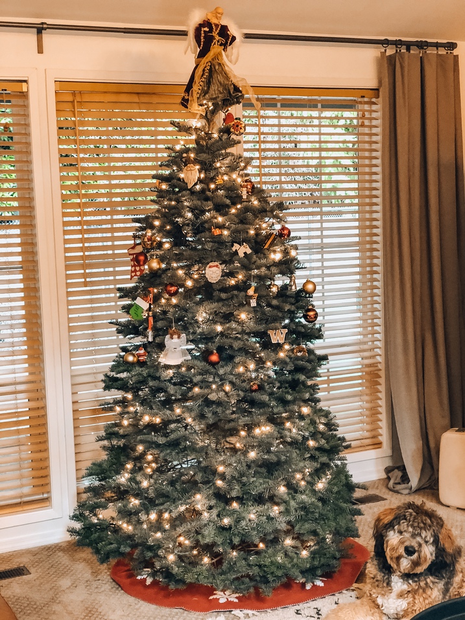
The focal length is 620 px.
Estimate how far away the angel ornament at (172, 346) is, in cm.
252.0
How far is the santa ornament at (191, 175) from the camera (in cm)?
254.7
